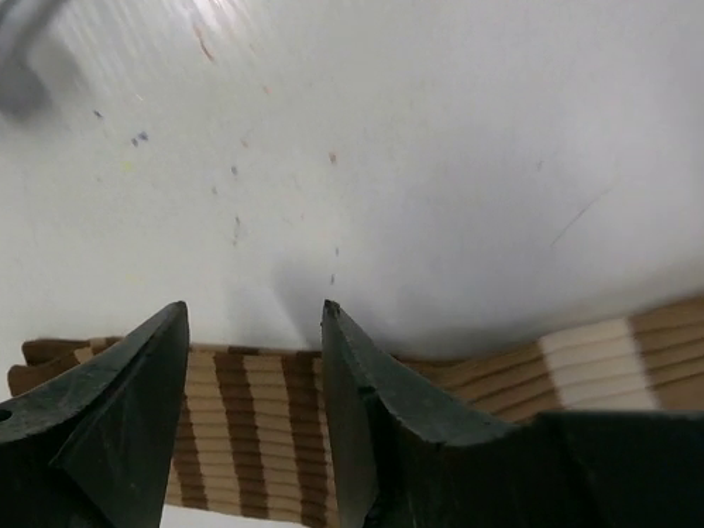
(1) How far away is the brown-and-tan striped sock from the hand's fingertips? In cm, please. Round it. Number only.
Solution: 8
